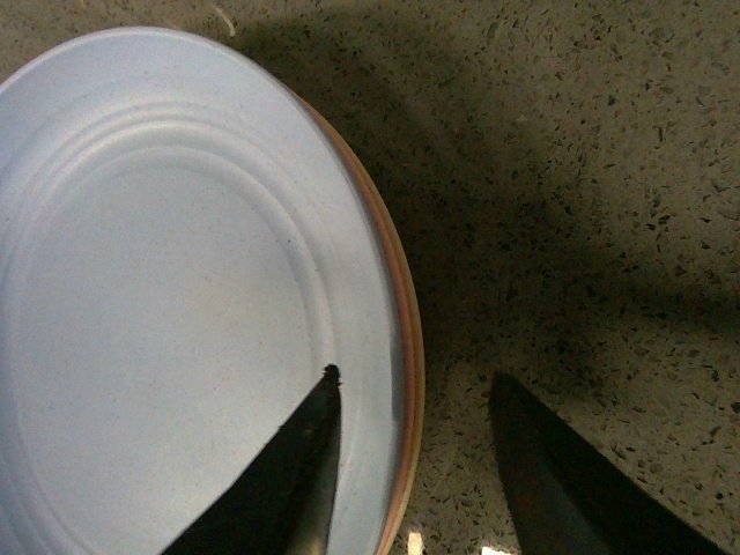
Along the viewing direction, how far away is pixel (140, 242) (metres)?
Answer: about 0.172m
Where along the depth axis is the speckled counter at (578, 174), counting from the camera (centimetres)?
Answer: about 13.5cm
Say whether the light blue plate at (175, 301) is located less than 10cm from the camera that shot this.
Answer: no
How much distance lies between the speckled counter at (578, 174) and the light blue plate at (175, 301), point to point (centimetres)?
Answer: about 14.0cm
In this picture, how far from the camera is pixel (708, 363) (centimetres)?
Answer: about 11.9cm
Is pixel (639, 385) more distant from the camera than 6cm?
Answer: yes
